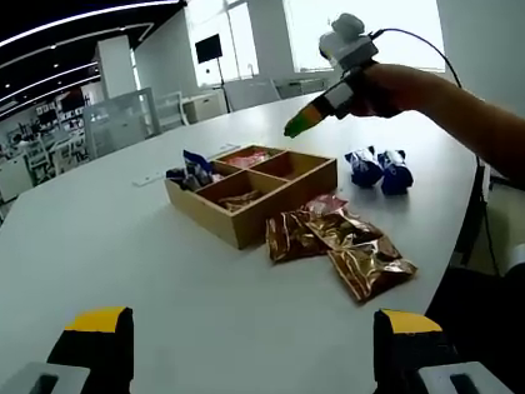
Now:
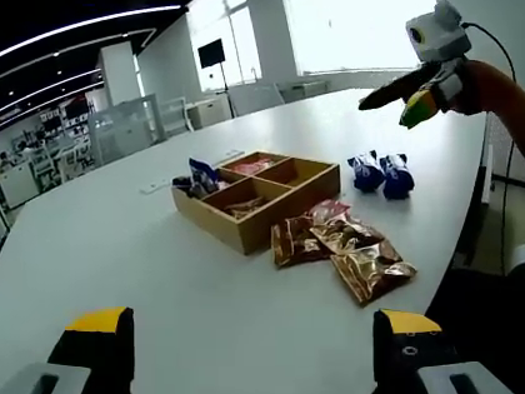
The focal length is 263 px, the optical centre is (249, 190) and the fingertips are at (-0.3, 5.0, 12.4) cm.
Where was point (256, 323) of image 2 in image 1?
[251, 320]
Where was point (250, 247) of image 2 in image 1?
[244, 240]
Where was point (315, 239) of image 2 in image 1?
[312, 234]
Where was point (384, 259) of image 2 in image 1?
[383, 256]
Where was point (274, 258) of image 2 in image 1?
[269, 253]
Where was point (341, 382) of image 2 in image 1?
[340, 380]
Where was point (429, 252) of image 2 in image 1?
[428, 249]
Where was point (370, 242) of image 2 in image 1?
[368, 238]
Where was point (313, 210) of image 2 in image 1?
[309, 205]
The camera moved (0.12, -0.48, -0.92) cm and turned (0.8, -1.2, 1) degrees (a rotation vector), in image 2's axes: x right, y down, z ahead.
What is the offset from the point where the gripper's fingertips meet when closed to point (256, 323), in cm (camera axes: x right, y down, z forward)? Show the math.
In image 1: (251, 320)
Lens distortion: too large to triangulate
Depth by eye ≈ 21.7 cm
Right of the camera ≈ 0.7 cm
Down from the camera ≈ 12.1 cm
Offset = (right, down, depth) - fingertips = (0.7, 12.1, 21.7) - (-0.3, 5.0, 12.4) = (1.0, 7.1, 9.3) cm
Between the fingers? no
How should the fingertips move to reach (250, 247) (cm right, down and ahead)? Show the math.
In image 1: (244, 240)
Lens distortion: small
With the camera's turn undone = (244, 240) rotated by (-0.8, 1.2, -1) degrees = (250, 244)
Shift in y = 244 - 247 = -3 px, too small to triangulate
Depth by eye ≈ 31.3 cm
Right of the camera = (x - centre x) * depth / focal length = (250 - 249) * 31.3 / 263 = 0.1 cm
Down from the camera = (y - centre y) * depth / focal length = (247 - 190) * 31.3 / 263 = 6.8 cm
Offset = (right, down, depth) - fingertips = (0.1, 6.8, 31.3) - (-0.3, 5.0, 12.4) = (0.4, 1.8, 18.9) cm
Between the fingers? no
